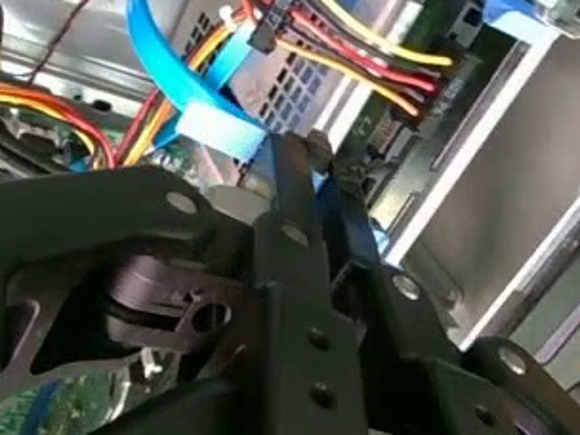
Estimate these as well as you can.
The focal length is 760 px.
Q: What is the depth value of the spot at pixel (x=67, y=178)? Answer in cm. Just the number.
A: 10.2
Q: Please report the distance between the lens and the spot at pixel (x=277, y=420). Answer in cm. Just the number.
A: 7.6
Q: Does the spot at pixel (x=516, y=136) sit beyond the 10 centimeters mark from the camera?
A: Yes
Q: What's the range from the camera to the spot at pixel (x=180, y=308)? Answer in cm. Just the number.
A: 11.0
